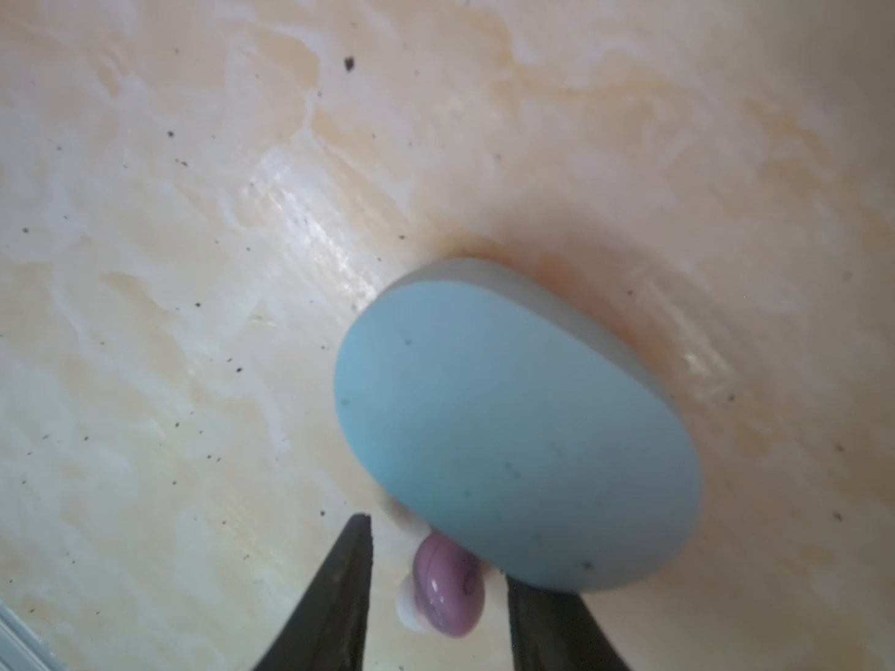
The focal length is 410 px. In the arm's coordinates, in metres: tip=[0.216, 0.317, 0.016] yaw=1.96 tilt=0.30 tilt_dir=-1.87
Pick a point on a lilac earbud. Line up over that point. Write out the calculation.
Lilac earbud: at (445, 591)
Going straight down, the gripper lands at: (436, 538)
Offset right in the image ~ 0.004 m
Offset up in the image ~ -0.006 m
Image right, in the arm's axes = (cos(yaw), sin(yaw)) = (cos(1.96), sin(1.96)) = (-0.379, 0.925)
Image up, in the arm's axes = (-sin(yaw), cos(yaw)) = (-0.925, -0.379)
Move = offset right * image right + offset up * image up = 0.004 * (-0.379, 0.925) + (-0.006) * (-0.925, -0.379) = (0.004, 0.006) m
New position = tip + move = (0.216, 0.317) + (0.004, 0.006) = (0.220, 0.323) m
Distance to move = sqrt(0.004**2 + 0.006**2) = 0.007 m
Lined up before the move (within 0.02 m)? 0.007 < 0.02, so yes
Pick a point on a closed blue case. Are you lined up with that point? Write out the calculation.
Closed blue case: at (516, 428)
Going straight down, the gripper lands at: (436, 538)
Offset right in the image ~ 0.017 m
Offset up in the image ~ 0.042 m
Image right, in the arm's axes = (cos(yaw), sin(yaw)) = (cos(1.96), sin(1.96)) = (-0.379, 0.925)
Image up, in the arm's axes = (-sin(yaw), cos(yaw)) = (-0.925, -0.379)
Move = offset right * image right + offset up * image up = 0.017 * (-0.379, 0.925) + 0.042 * (-0.925, -0.379) = (-0.045, 0.000) m
New position = tip + move = (0.216, 0.317) + (-0.045, 0.000) = (0.171, 0.317) m
Distance to move = sqrt((-0.045)**2 + 0.000**2) = 0.045 m
Lined up (within 0.02 m)? 0.045 >= 0.02, so no
